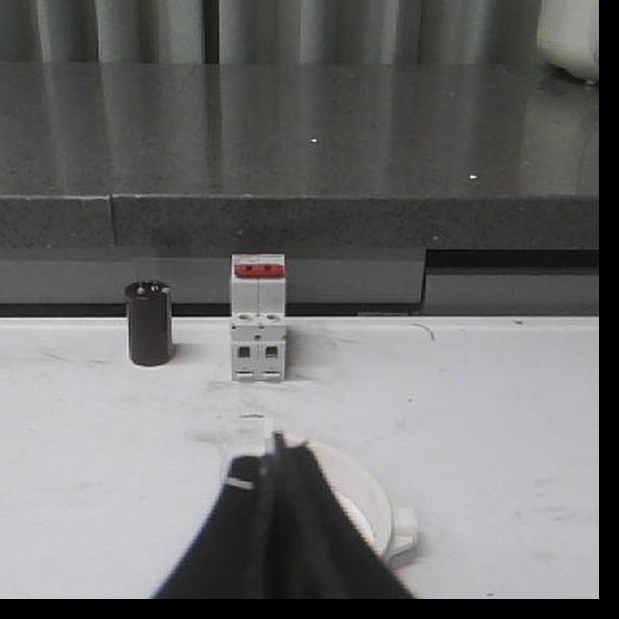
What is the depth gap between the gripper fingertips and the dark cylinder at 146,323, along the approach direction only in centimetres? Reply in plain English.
Looks like 37.8 cm.
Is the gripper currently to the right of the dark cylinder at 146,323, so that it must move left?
Yes.
